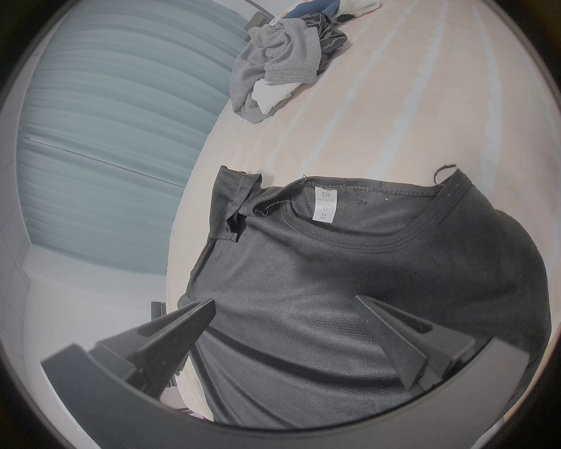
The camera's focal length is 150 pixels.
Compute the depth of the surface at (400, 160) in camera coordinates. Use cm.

9.2 cm.

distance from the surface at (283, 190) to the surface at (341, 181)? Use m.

0.055 m.

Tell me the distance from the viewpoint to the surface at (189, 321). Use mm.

63 mm.

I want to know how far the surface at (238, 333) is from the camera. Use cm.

18.1 cm.

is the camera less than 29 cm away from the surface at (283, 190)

Yes.

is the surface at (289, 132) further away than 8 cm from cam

Yes.

